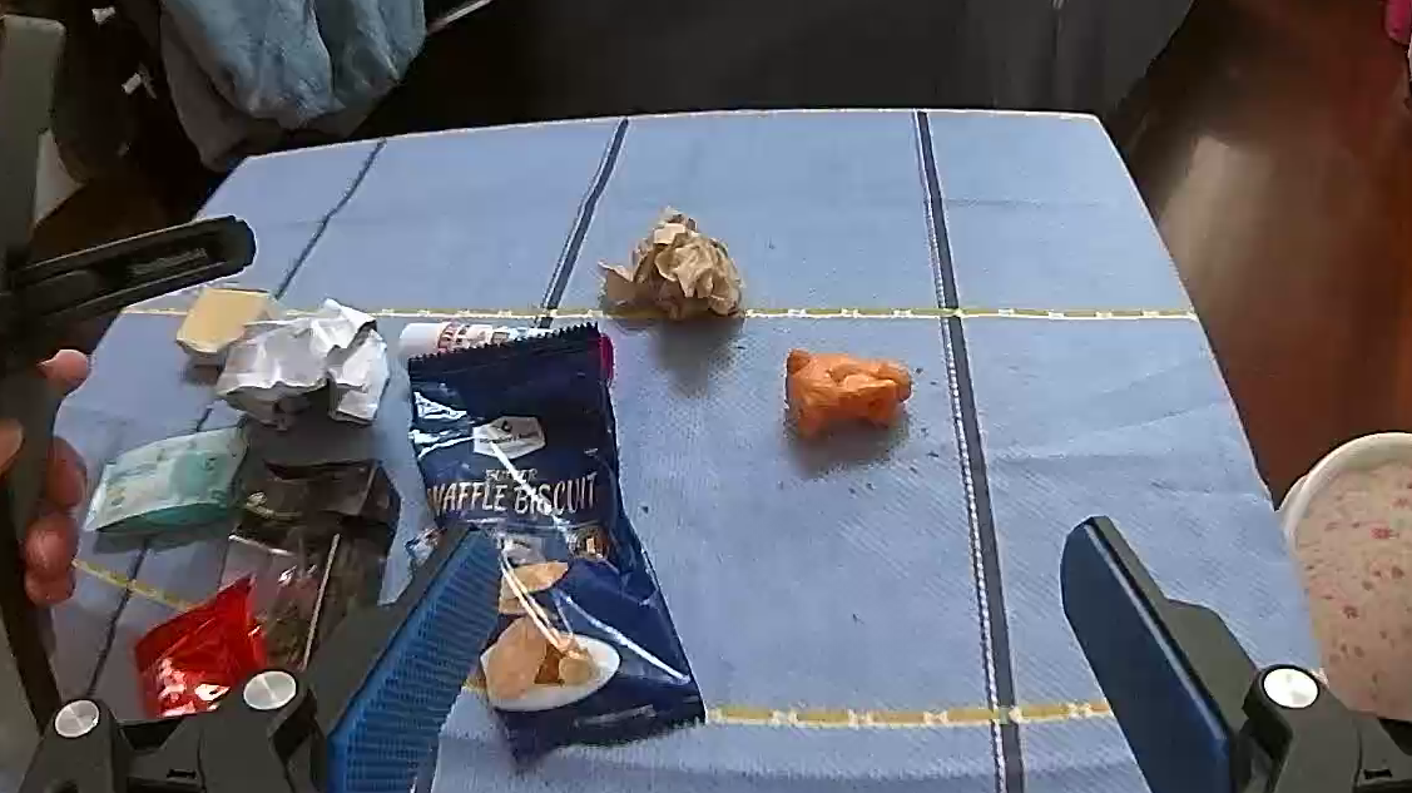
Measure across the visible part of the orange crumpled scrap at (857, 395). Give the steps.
Real span ≈ 4.1 cm
Edges: (786, 395), (911, 395)
Span in pixels = 911 − 786 = 125 px
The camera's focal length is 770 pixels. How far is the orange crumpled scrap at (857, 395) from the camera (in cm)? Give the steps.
Depth = focal length × real span ÷ span in pixels = 770 × 4.1 ÷ 125 = 25.3 cm
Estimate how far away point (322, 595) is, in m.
0.20
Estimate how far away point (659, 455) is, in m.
0.26
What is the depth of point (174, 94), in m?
0.56
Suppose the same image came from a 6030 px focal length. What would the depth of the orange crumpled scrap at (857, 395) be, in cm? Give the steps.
Depth = focal length × real span ÷ span in pixels = 6030 × 4.1 ÷ 125 = 197.8 cm
